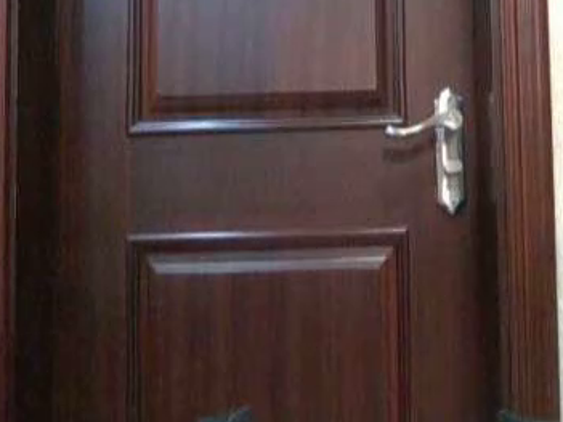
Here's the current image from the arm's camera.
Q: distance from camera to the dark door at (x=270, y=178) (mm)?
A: roughly 819 millimeters
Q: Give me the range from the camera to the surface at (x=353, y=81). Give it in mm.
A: roughly 818 millimeters
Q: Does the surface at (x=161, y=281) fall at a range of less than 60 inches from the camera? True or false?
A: true
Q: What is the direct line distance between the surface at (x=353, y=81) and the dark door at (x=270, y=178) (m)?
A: roughly 0.174 meters
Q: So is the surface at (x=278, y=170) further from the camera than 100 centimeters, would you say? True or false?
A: false
